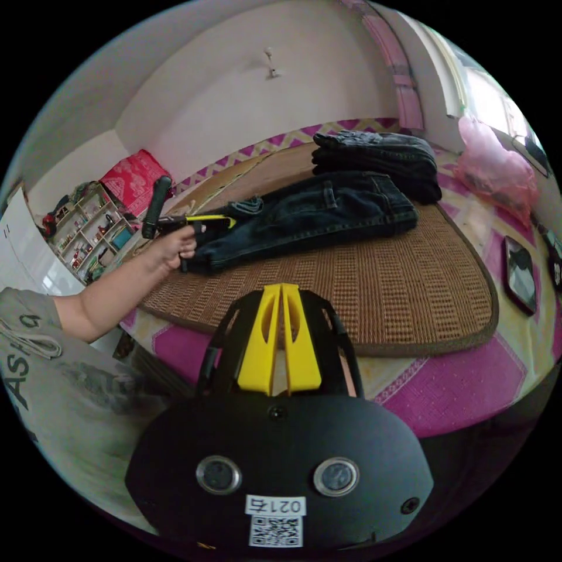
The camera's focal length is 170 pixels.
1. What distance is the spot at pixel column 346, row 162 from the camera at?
39.5 cm
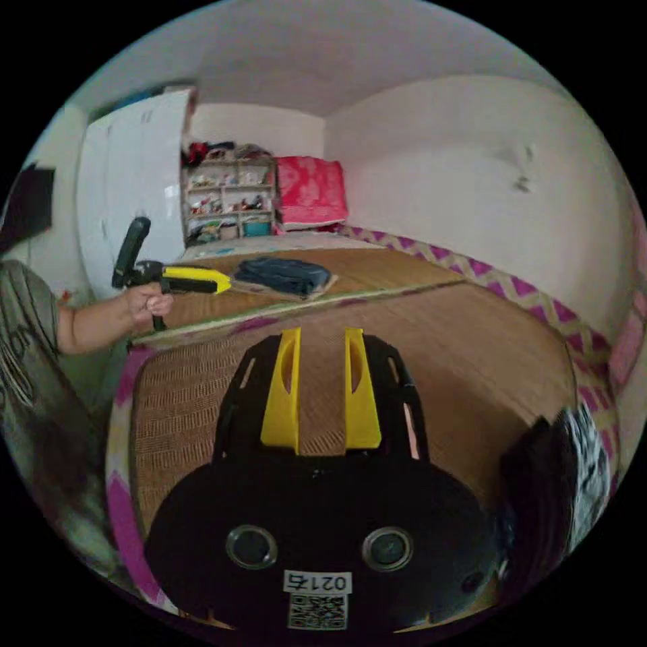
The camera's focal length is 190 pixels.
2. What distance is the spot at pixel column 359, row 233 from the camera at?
252.2 cm
